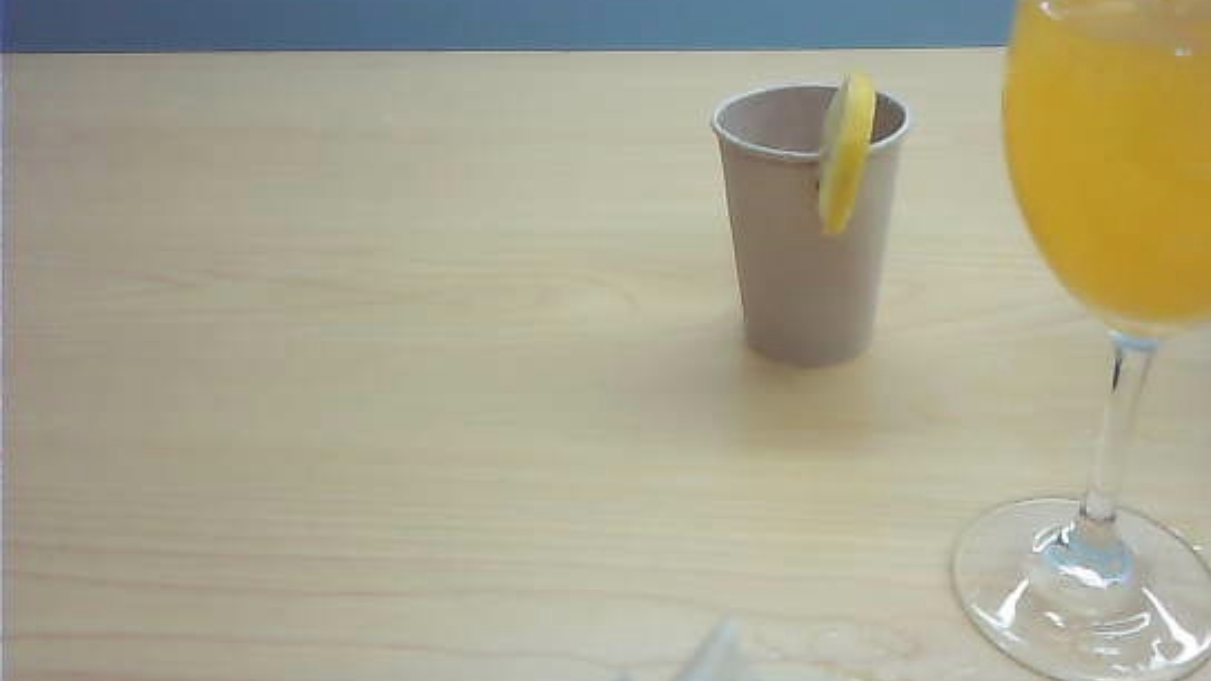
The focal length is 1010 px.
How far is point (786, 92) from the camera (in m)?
0.40
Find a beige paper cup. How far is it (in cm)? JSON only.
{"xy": [806, 230], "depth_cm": 35.4}
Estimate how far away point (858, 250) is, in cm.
36.6
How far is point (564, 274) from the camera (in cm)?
46.6
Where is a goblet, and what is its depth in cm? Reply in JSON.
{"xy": [1180, 252], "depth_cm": 20.2}
